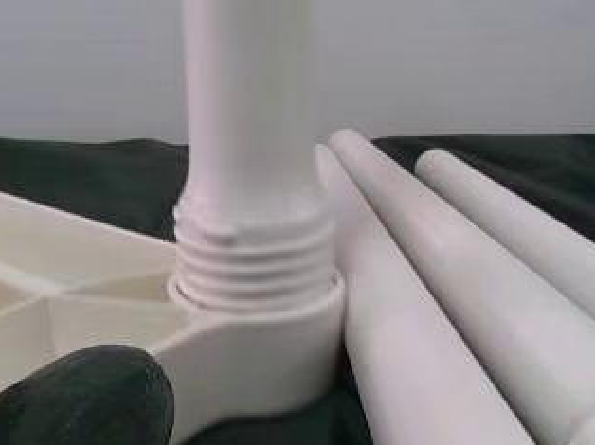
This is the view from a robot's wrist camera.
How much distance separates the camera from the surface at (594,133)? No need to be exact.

It's roughly 49cm from the lens.

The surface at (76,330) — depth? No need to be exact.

Depth: 20cm.

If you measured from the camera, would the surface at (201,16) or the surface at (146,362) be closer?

Pretty sure it's the surface at (146,362).

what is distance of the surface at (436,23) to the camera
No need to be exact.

Approximately 48cm.

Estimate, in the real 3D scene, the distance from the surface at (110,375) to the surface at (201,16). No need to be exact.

Roughly 11cm.

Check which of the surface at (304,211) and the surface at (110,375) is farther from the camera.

The surface at (304,211) is farther.

